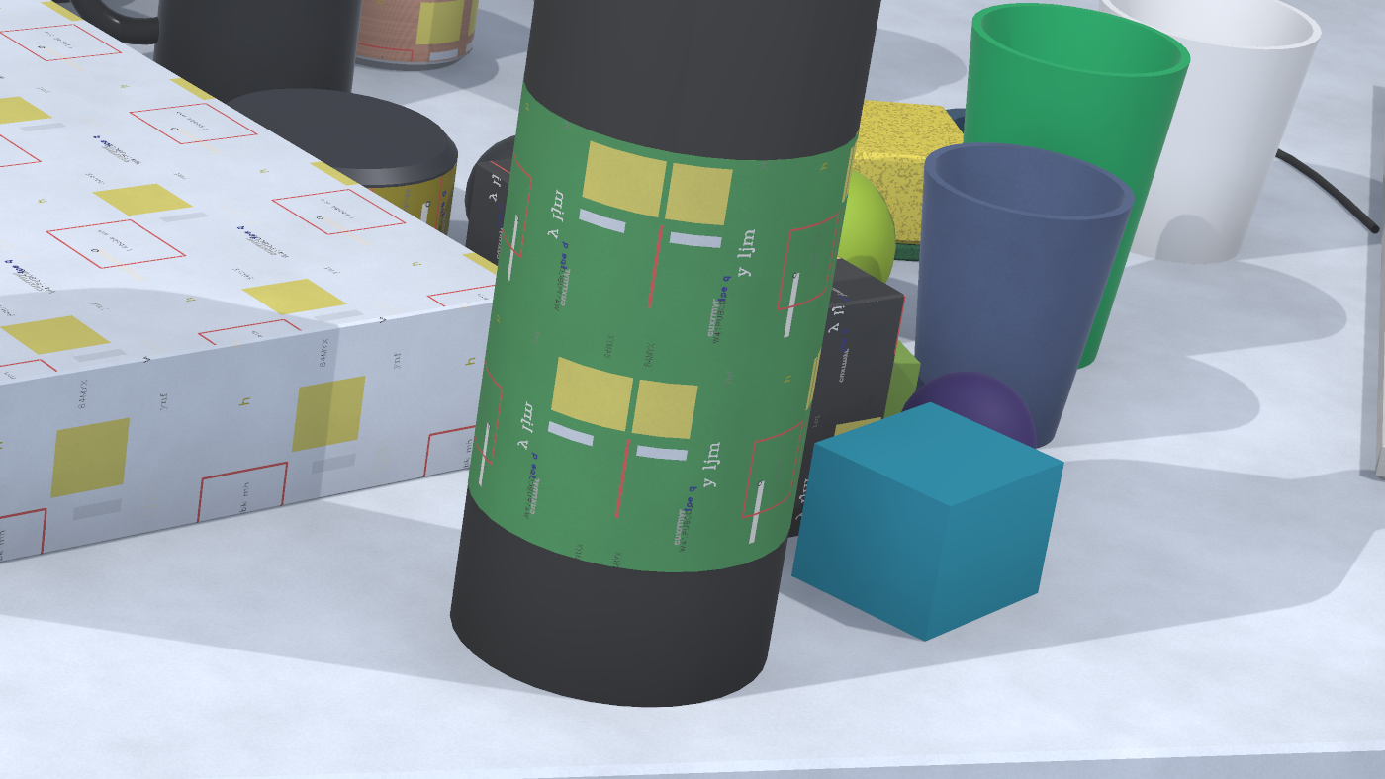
- distant one of the cup at <1220, 119>, the block at <926, 520>: The cup
- measured depth of the surface at <214, 90>: 140.0 cm
- the surface at <555, 25>-to-surface at <209, 208> depth gap: 18.9 cm
